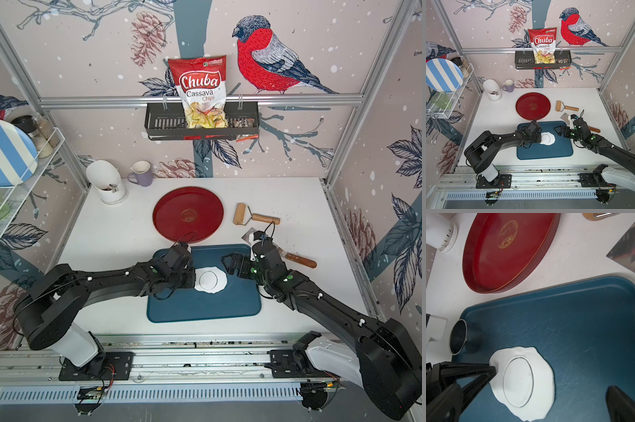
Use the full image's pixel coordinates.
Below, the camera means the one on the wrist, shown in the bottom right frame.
<question>How big is the gap between the gripper tips and the wrapper at pixel x=518, y=382?
[A] 1185 mm
[B] 576 mm
[C] 279 mm
[D] 136 mm</question>
<answer>[D] 136 mm</answer>
